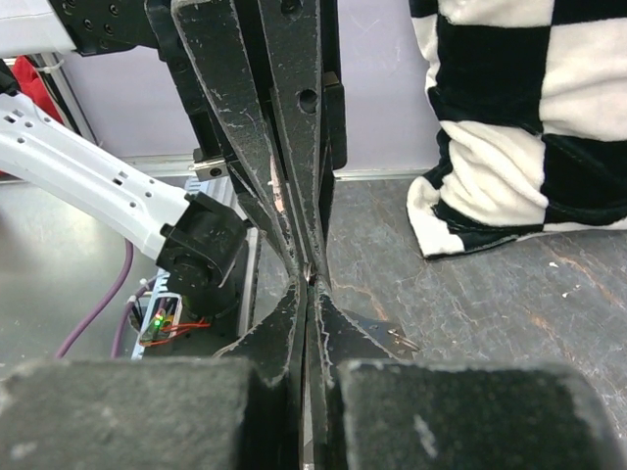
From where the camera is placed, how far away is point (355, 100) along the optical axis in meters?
0.66

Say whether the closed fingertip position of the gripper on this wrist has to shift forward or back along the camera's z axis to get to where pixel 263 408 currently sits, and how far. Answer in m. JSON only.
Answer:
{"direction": "back", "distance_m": 0.107}

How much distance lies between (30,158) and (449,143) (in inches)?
18.83

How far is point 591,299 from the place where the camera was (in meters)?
0.50

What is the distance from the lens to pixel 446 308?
1.648 feet

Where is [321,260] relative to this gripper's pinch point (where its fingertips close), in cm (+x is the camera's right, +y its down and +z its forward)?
(0.5, -0.7, 1.7)

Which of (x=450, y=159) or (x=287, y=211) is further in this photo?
(x=450, y=159)

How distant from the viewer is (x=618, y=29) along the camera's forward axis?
1.235ft

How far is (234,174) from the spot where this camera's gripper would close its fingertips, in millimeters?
78

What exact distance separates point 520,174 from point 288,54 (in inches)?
17.05

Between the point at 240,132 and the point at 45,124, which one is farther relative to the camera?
the point at 45,124

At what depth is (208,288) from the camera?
42.7cm

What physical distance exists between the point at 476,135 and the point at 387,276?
0.20 m

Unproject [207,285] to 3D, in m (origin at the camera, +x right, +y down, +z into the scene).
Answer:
(-0.105, 0.050, 0.419)

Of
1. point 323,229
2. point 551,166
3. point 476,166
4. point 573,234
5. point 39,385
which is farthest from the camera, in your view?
point 573,234

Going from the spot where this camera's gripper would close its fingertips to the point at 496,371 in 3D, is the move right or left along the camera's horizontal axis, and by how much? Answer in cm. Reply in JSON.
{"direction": "right", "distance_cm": 1.6}

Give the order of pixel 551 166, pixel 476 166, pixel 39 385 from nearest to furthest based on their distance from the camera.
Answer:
pixel 39 385
pixel 551 166
pixel 476 166

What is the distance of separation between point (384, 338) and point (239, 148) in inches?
14.45

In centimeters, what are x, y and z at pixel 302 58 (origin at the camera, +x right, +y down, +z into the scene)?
(-0.4, -6.4, 15.4)

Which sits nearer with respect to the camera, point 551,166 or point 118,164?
point 118,164

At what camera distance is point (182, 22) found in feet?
0.47

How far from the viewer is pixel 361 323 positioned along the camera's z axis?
1.614ft

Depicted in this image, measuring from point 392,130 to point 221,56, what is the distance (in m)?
0.55

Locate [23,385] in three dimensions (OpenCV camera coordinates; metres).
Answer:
(-0.022, 0.011, 0.032)

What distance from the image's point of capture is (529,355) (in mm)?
456

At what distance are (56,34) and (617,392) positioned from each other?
1.884ft

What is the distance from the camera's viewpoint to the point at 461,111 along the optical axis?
517mm
